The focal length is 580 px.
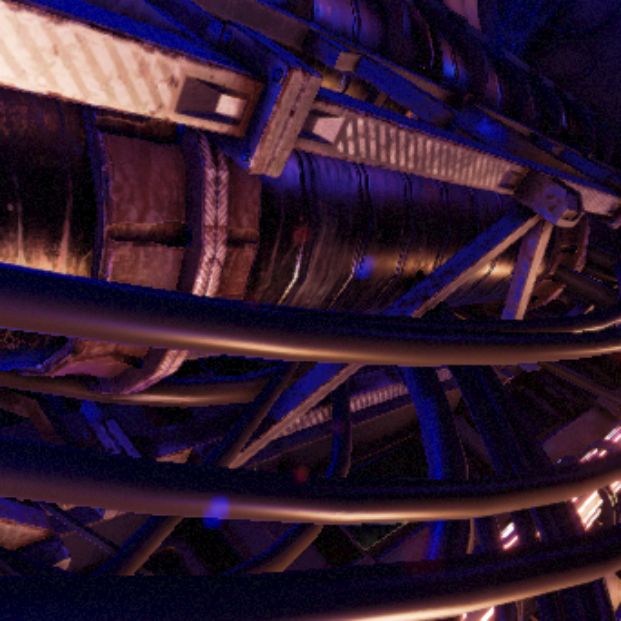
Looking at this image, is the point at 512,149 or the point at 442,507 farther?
the point at 512,149

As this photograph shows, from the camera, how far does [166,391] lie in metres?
3.05

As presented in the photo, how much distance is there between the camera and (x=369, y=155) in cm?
255

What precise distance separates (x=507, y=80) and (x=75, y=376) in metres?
8.32

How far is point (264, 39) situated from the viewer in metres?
2.05

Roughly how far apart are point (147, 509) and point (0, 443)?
35 centimetres

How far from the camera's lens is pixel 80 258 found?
206 cm

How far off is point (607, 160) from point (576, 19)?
5.71 metres

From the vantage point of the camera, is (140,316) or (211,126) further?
(211,126)

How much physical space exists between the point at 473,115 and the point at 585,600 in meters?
5.56

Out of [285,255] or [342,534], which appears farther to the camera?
[342,534]

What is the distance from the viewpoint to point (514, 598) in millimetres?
1401

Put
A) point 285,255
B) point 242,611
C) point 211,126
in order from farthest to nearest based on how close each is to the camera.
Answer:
point 285,255 → point 211,126 → point 242,611

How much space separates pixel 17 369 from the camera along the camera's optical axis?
2.58 metres

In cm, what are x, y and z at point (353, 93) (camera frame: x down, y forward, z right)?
(-219, 628, 44)

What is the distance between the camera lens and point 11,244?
1.87 m

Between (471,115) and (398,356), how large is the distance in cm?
552

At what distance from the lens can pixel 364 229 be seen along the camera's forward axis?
10.9 ft

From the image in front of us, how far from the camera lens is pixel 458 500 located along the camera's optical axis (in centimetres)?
182

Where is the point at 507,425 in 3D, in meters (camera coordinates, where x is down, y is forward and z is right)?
(0.55, 2.68, 0.92)

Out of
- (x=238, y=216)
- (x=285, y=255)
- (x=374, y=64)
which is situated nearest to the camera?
(x=238, y=216)

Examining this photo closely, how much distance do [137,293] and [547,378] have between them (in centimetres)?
1452

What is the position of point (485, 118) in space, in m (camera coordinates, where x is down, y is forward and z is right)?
(-1.96, 6.38, 1.83)
